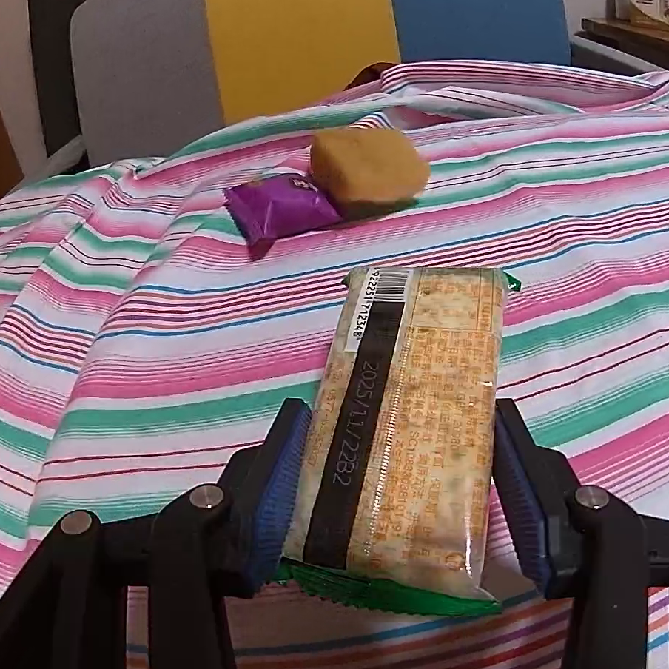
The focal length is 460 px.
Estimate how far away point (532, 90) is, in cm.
45.8
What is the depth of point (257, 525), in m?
0.072
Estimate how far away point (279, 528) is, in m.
0.082
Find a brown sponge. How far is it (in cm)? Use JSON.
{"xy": [371, 175], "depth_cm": 25.9}
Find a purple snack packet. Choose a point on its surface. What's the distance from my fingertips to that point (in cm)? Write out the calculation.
Where the fingertips would meet: pixel (400, 412), depth ≈ 12.9 cm
Purple snack packet: pixel (282, 212), depth ≈ 25.3 cm
Ahead = object depth − fingertip depth = 25.3 − 12.9 = 12.4 cm
Right of the fingertips ≈ -6.7 cm
Down from the fingertips ≈ -7.9 cm
Straight-line distance = √(ahead² + right² + down²) = √(12.4² + (-6.7)² + (-7.9)²) = 16.2 cm
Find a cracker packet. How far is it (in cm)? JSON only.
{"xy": [408, 422], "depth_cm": 10.7}
